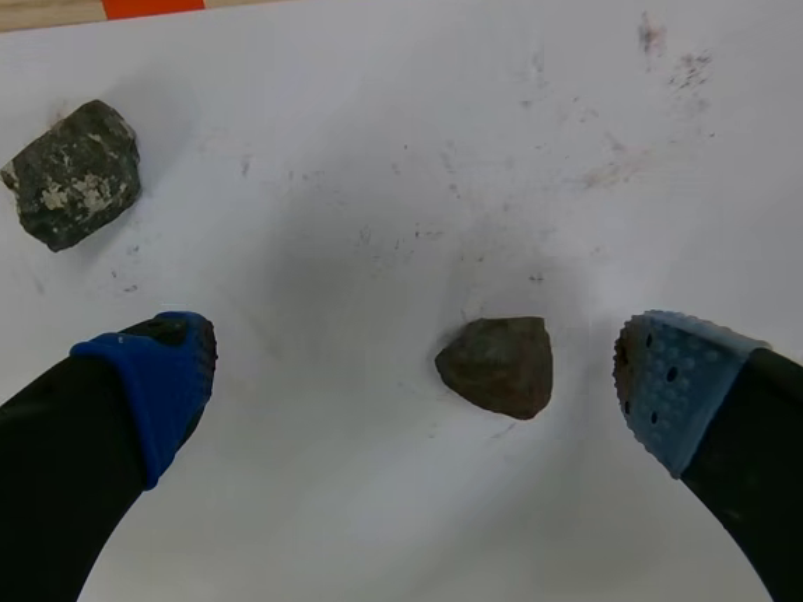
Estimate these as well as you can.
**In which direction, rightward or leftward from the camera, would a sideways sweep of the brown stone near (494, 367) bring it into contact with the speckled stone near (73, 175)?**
Leftward.

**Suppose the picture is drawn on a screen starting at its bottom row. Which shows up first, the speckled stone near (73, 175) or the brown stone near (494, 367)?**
The brown stone.

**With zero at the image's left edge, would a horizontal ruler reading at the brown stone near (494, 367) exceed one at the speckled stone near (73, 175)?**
Yes.

